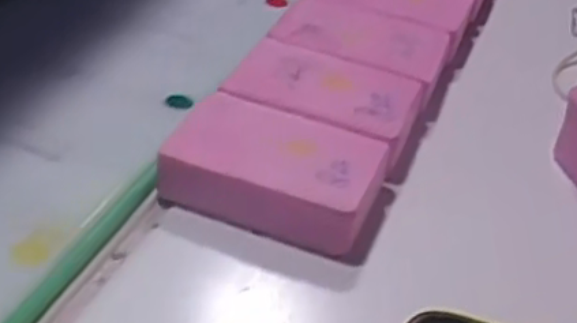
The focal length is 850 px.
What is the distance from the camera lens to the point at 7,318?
228mm

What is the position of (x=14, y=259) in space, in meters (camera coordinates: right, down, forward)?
(-0.080, 0.029, 0.242)

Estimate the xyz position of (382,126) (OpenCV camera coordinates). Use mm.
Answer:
(32, -12, 299)

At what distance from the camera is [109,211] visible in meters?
0.266

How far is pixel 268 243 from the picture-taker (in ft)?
0.894

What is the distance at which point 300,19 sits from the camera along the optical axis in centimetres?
35.4

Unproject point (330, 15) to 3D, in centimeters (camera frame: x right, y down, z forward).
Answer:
(1.7, -6.1, 35.8)

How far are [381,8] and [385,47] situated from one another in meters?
0.028

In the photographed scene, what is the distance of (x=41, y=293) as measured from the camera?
0.776 feet

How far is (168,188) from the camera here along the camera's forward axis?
27.9 centimetres

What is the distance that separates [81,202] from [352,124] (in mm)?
97

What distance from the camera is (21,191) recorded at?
267 mm

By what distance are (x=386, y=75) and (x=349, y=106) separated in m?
0.026

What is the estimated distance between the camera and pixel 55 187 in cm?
27.0

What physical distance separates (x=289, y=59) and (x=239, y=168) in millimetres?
72

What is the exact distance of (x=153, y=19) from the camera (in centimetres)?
36.3
